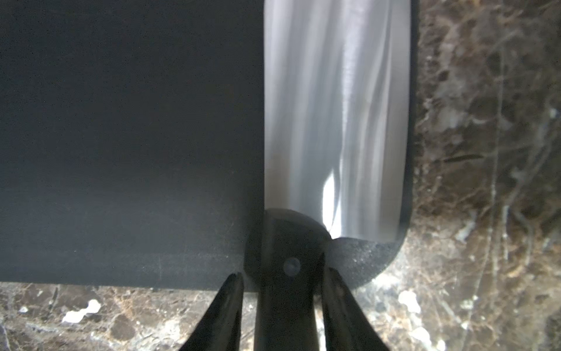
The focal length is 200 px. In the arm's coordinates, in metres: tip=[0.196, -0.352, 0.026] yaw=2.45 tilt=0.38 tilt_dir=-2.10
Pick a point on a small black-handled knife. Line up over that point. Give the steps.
Small black-handled knife: at (333, 122)
Going straight down, the gripper lands at: (278, 277)
Offset right in the picture ≈ 0.027 m
Offset up in the picture ≈ 0.073 m
Picture right, in the arm's axes = (cos(yaw), sin(yaw)) = (cos(2.45), sin(2.45)) = (-0.770, 0.638)
Picture up, in the arm's axes = (-sin(yaw), cos(yaw)) = (-0.638, -0.770)
Move = offset right × picture right + offset up × picture up = 0.027 × (-0.770, 0.638) + 0.073 × (-0.638, -0.770) = (-0.067, -0.039) m
New position = tip + move = (0.196, -0.352) + (-0.067, -0.039) = (0.129, -0.391) m
Length of the move = √((-0.067)² + (-0.039)²) = 0.078 m
Lined up before moving (within 0.02 m)? 0.078 ≥ 0.02, so no
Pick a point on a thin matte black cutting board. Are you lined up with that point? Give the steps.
Thin matte black cutting board: at (121, 137)
Going straight down, the gripper lands at: (278, 277)
Offset right in the picture ≈ -0.088 m
Offset up in the picture ≈ 0.067 m
Picture right, in the arm's axes = (cos(yaw), sin(yaw)) = (cos(2.45), sin(2.45)) = (-0.770, 0.638)
Picture up, in the arm's axes = (-sin(yaw), cos(yaw)) = (-0.638, -0.770)
Move = offset right × picture right + offset up × picture up = -0.088 × (-0.770, 0.638) + 0.067 × (-0.638, -0.770) = (0.025, -0.108) m
New position = tip + move = (0.196, -0.352) + (0.025, -0.108) = (0.221, -0.460) m
Length of the move = √(0.025² + (-0.108)²) = 0.111 m
Lined up (within 0.02 m)? 0.111 ≥ 0.02, so no
